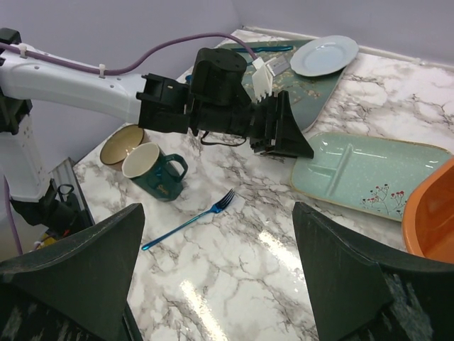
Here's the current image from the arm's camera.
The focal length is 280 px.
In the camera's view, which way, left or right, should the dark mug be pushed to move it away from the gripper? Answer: left
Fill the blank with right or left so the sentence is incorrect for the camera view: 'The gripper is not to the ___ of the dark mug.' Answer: right
